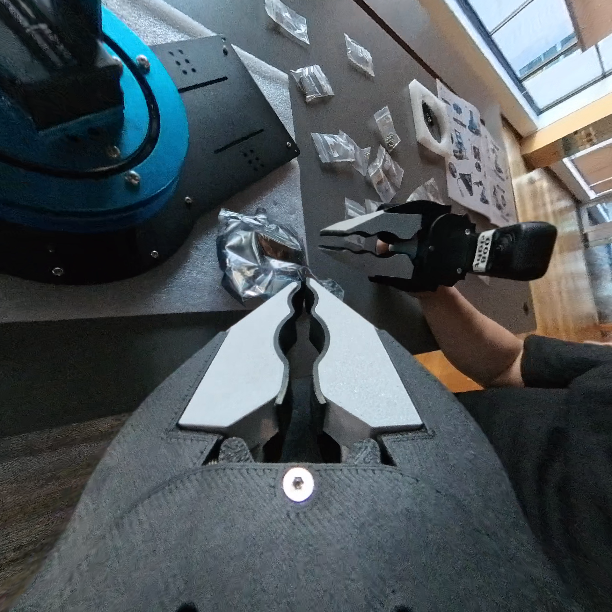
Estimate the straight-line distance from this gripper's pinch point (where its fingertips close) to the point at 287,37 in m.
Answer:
0.365

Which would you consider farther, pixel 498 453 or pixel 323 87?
pixel 323 87

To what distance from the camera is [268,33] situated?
0.306m

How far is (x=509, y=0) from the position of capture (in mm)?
3050

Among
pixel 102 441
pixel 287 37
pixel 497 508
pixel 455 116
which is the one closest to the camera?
pixel 497 508

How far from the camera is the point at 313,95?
330 millimetres

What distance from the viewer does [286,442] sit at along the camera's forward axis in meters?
0.263

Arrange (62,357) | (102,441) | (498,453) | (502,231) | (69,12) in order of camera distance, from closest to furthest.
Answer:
(69,12) < (62,357) < (502,231) < (498,453) < (102,441)

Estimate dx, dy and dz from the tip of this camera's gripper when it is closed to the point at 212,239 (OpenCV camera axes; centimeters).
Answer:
(-8.3, -4.5, 7.6)

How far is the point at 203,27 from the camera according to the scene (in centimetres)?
25.5

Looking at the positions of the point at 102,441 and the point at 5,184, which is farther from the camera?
the point at 102,441

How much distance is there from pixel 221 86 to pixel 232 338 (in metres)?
0.278

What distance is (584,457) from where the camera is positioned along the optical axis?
8.34 inches

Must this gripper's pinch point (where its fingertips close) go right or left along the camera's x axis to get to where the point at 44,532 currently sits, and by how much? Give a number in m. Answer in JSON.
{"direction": "left", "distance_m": 0.714}

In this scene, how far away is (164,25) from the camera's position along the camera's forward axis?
0.228m

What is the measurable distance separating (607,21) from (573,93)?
1443 millimetres

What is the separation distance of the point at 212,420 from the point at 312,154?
336 mm

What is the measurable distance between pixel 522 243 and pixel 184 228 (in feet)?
0.851

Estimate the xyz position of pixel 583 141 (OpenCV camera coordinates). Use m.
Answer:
(4.967, -2.956, 4.602)

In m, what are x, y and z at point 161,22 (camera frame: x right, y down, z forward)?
(-0.127, -0.250, 0.227)

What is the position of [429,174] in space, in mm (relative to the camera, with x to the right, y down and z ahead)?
(236, -252, 492)

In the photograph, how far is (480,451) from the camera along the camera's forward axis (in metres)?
0.059

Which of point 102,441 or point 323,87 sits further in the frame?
point 102,441

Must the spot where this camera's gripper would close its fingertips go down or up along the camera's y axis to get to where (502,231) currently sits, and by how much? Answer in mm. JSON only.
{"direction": "up", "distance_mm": 48}

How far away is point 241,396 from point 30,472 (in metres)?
1.004

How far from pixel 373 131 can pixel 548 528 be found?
497mm

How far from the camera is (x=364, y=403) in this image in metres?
0.070
